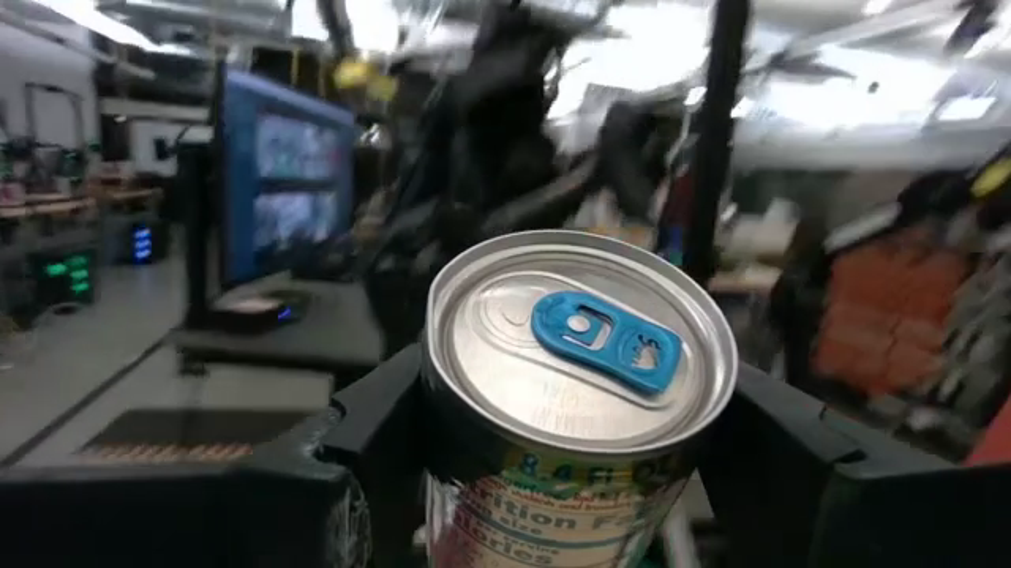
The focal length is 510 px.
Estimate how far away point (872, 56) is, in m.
3.961
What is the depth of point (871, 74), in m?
4.016
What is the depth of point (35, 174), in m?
3.917
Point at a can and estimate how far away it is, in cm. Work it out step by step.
Pixel: (580, 349)
Edges: (428, 399), (729, 399)
Apparent size = 729 - 428 = 301 px
Real size ≈ 4.8 cm
Depth = focal length · real size / apparent size = 510 · 4.8 / 301 = 8.1 cm
